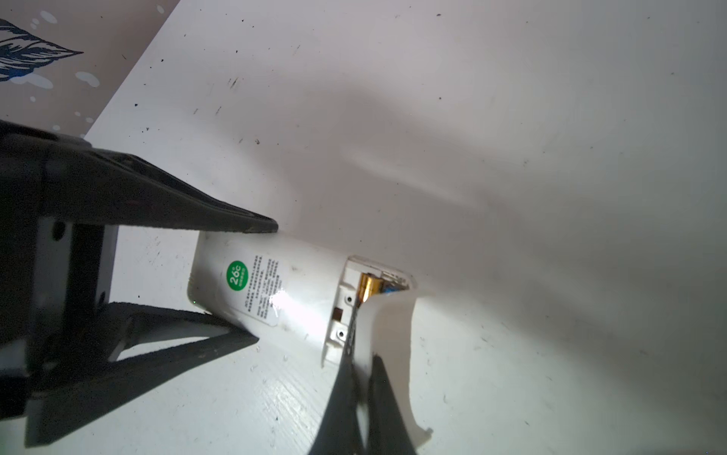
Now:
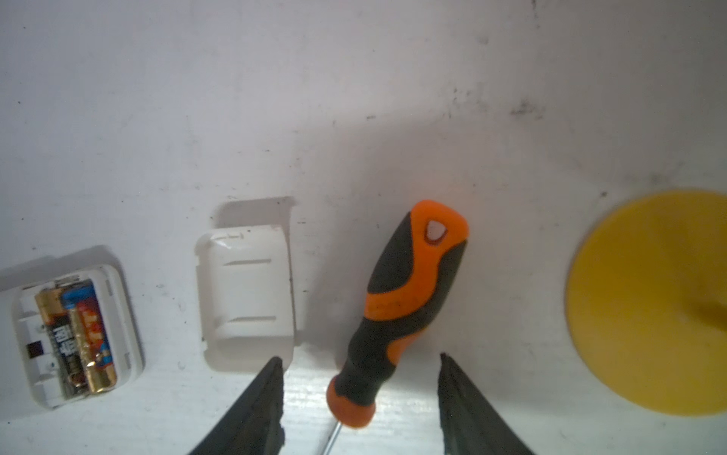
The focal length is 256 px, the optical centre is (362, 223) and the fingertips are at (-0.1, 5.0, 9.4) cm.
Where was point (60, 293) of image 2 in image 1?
[380, 284]
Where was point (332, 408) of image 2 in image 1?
out of view
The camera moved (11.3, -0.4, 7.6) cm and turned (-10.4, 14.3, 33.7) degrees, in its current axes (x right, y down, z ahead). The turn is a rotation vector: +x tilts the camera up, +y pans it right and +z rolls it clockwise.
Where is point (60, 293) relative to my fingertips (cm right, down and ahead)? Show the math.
Match in image 1: (380, 284)
Lens distortion: small
Without the rotation = (380, 284) rotated by (10.4, -14.3, -33.7) degrees = (337, 237)
Parallax in x = 337 - 60 = 277 px
Pixels from centre = 337 - 362 = -25 px
Depth = (focal length * move right - pixels from centre * move ahead) / parallax = (256 * 11.3 - (-25) * 7.6) / 277 = (2892.8 - (-190)) / 277 = 3082.8 / 277 = 11.1 cm
Right of the camera = (x - centre x) * depth / focal length = (60 - 362) * 11.1 / 256 = -13.1 cm
Down from the camera = (y - centre y) * depth / focal length = (293 - 223) * 11.1 / 256 = 3.0 cm
Offset = (right, down, depth) - fingertips = (-13.1, 3.0, 11.1) - (-0.1, 5.0, 9.4) = (-13.0, -2.0, 1.7) cm
Would the fingertips close on that exact spot? no
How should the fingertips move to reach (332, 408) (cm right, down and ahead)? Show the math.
Match in image 1: out of view, so can't triangulate
Depth by eye ≈ 8.9 cm
Right of the camera ≈ -1.0 cm
Down from the camera ≈ 6.1 cm
Offset = (right, down, depth) - fingertips = (-1.0, 6.1, 8.9) - (-0.1, 5.0, 9.4) = (-0.9, 1.1, -0.5) cm
Would the fingertips close on that exact spot? yes
